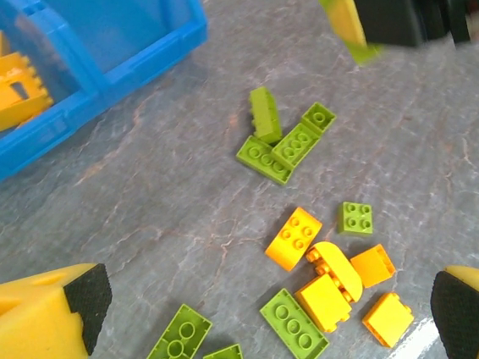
To grasp one of the loose bricks, the gripper must open about 0.035 meters.
The distance from the camera to the loose bricks is 0.311 meters.
